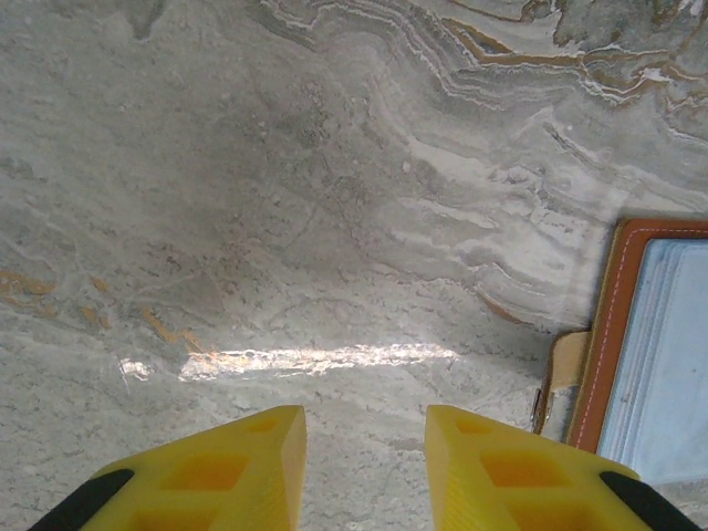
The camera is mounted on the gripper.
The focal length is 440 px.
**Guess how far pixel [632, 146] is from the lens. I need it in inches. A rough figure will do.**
~5 inches

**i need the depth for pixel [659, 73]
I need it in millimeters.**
~133 millimeters

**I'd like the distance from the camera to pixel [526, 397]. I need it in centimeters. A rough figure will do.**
~16 centimeters

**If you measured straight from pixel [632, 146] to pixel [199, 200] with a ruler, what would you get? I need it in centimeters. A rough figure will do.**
~13 centimeters

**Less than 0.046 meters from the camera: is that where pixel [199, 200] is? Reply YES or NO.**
NO

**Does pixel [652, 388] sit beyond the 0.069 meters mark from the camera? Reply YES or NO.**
YES

